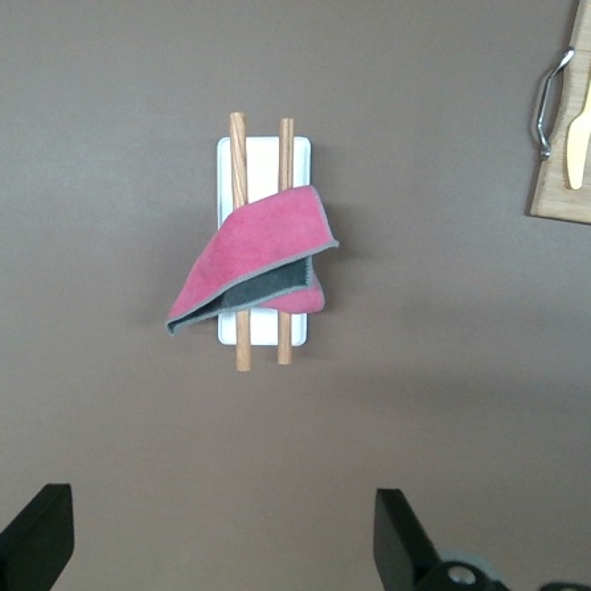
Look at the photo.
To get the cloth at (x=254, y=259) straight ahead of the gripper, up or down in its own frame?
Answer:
up
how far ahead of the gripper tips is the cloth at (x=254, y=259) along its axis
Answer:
31.8cm
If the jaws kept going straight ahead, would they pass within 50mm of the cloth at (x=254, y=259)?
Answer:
no
